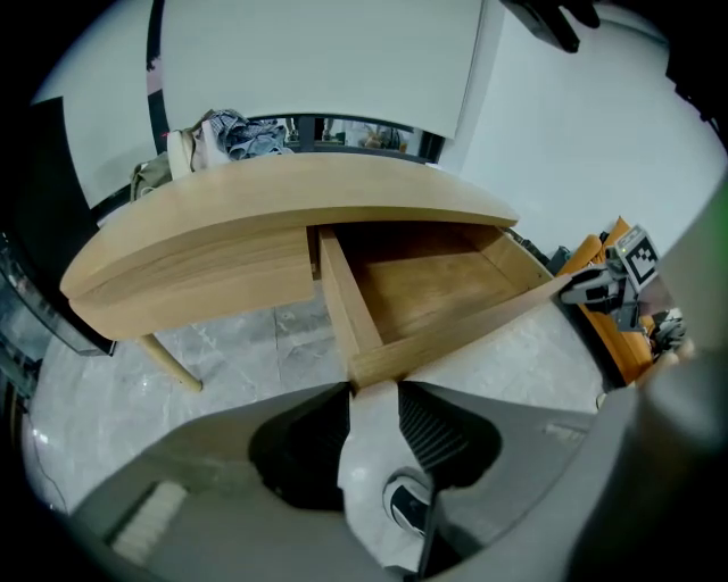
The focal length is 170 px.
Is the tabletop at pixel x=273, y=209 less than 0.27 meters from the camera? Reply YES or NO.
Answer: YES
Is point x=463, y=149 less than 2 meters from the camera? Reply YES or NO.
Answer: YES
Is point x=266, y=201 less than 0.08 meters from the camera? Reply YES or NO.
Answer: NO
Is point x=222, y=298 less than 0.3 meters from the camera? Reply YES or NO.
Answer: YES
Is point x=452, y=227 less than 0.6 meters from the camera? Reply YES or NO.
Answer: YES
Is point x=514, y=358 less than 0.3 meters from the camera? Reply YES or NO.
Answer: NO
